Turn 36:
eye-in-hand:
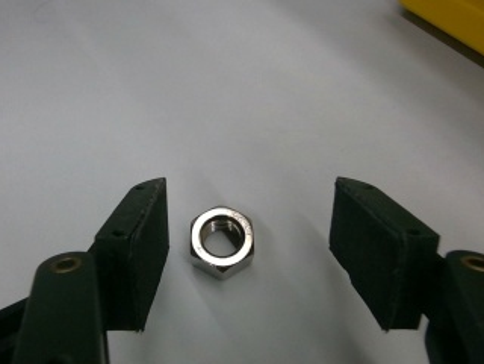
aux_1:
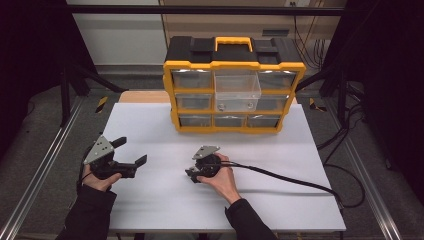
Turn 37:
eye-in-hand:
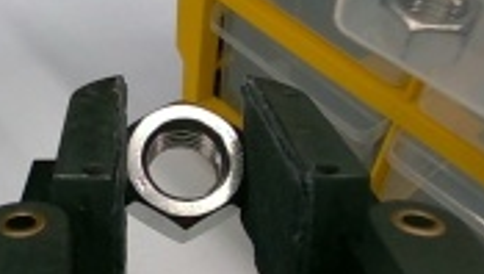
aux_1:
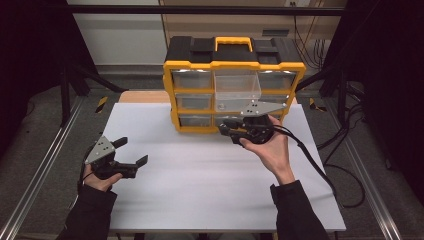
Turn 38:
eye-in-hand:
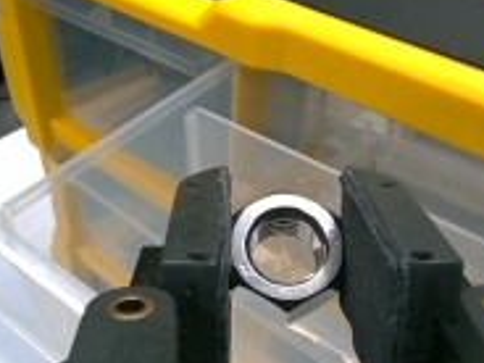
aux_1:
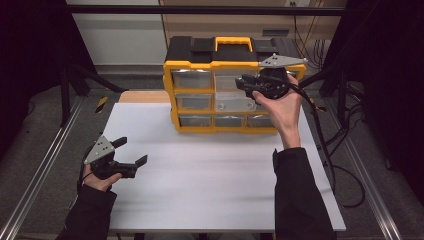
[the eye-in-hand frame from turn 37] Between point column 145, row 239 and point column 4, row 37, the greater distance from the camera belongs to point column 4, row 37.
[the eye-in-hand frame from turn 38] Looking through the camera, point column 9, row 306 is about 0.12 m away.
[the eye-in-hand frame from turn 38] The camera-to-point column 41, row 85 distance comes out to 0.28 m.
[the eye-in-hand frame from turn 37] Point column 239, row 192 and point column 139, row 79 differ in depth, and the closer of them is point column 239, row 192.
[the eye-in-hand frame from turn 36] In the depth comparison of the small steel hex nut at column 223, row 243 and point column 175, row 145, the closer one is the small steel hex nut at column 223, row 243.
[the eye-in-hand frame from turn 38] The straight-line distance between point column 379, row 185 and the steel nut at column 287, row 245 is 0.02 m.
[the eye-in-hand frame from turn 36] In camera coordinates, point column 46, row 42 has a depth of 0.17 m.
